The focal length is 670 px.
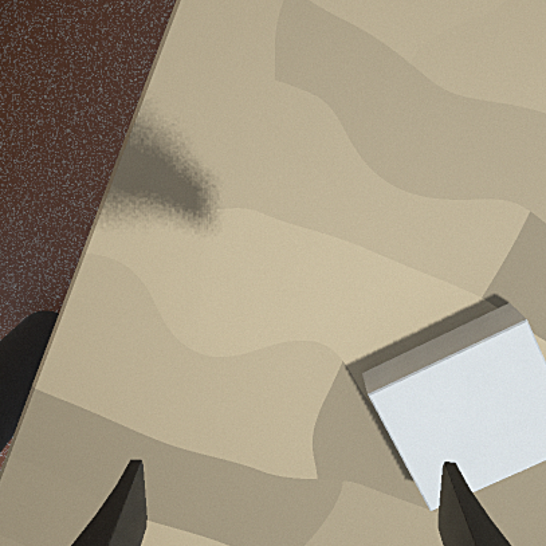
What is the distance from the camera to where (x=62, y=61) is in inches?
34.69

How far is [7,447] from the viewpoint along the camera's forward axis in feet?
3.39

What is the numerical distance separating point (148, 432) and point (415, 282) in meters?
0.15

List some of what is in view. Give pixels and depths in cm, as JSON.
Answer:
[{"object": "box", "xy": [472, 404], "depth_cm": 29.2}]

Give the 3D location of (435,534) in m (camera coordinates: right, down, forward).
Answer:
(0.083, 0.133, 0.338)

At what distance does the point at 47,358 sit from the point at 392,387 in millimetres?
159

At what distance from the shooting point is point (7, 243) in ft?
3.11

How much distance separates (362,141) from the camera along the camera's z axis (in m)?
0.29

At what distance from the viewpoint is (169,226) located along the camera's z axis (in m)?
0.30

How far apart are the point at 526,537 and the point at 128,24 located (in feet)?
2.50

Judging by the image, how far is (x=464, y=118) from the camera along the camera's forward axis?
283 mm

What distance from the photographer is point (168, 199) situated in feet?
0.97

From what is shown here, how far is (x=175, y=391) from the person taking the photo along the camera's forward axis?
0.32 meters

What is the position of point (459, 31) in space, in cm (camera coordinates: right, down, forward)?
(7.6, -9.9, 27.4)

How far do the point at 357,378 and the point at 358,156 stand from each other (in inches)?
4.09
